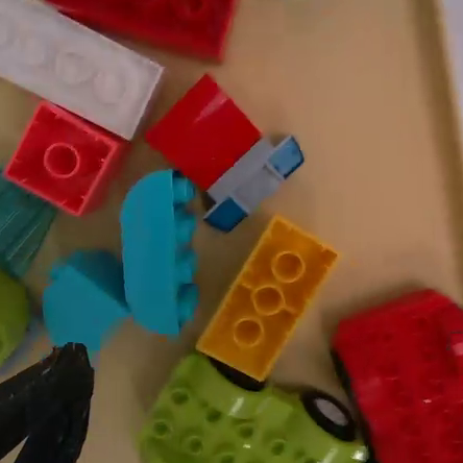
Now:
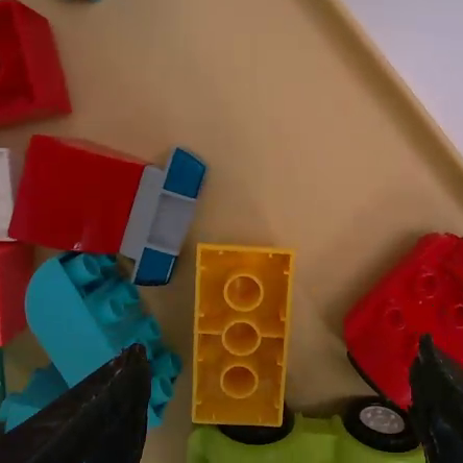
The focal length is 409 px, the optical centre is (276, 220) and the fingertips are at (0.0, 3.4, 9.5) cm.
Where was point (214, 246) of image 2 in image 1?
[286, 222]
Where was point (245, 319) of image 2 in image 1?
[278, 287]
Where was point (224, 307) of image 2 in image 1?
[266, 271]
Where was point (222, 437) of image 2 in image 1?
[212, 369]
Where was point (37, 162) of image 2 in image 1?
[197, 93]
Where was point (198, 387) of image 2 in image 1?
[215, 323]
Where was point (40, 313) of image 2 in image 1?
[135, 207]
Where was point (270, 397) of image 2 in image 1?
[264, 356]
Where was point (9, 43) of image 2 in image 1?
out of view
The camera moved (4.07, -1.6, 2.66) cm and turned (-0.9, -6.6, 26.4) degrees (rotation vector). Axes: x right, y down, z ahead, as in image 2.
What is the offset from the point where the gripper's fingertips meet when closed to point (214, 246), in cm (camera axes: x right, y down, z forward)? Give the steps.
In image 1: (286, 222)
Lens distortion: small
With the camera's turn undone = (286, 222) rotated by (0.9, 6.6, -26.4) degrees = (330, 200)
Shift in x = 330 - 214 = 116 px
Pixels from centre = 330 - 276 = 54 px
Depth = (focal length × move right - pixels from centre × move ahead) / shift = (409 × 4.07 - 54 × 2.66) / 116 = (1664.63 - 143.64) / 116 = 1520.99 / 116 = 13.1 cm
Right of the camera = (x - centre x) × depth / focal length = (214 - 276) × 13.1 / 409 = -2.0 cm
Down from the camera = (y - centre y) × depth / focal length = (246 - 220) × 13.1 / 409 = 0.8 cm
From the fingertips = (right, down, depth) - fingertips = (-2.0, 0.8, 13.1) - (0.0, 3.4, 9.5) = (-2.0, -2.6, 3.6) cm
Would closing now pinch that exact spot? no
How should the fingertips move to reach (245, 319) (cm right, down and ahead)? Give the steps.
In image 1: (278, 287)
Lens distortion: small
With the camera's turn undone = (278, 287) rotated by (0.9, 6.6, -26.4) degrees = (352, 263)
Shift in x = 352 - 245 = 107 px
Pixels from centre = 352 - 276 = 76 px
Depth = (focal length × move right - pixels from centre × move ahead) / shift = (409 × 4.07 - 76 × 2.66) / 107 = (1664.63 - 202.16) / 107 = 1462.47 / 107 = 13.7 cm
Right of the camera = (x - centre x) × depth / focal length = (245 - 276) × 13.7 / 409 = -1.0 cm
Down from the camera = (y - centre y) × depth / focal length = (319 - 220) × 13.7 / 409 = 3.3 cm
From the fingertips = (right, down, depth) - fingertips = (-1.0, 3.3, 13.7) - (0.0, 3.4, 9.5) = (-1.0, -0.1, 4.2) cm
Would closing now pinch that exact spot? no
